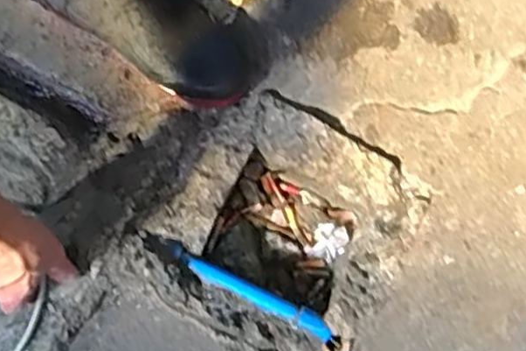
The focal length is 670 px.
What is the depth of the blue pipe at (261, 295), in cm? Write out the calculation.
Endpoints: (174, 255), (333, 334)
True span ~ 18.5 cm
Apparent span = sqrt((333 - 174)**2 + (334 - 255)**2) = 178 px
Depth = focal length * true span / apparent span = 670 * 18.5 / 178 = 69.6 cm
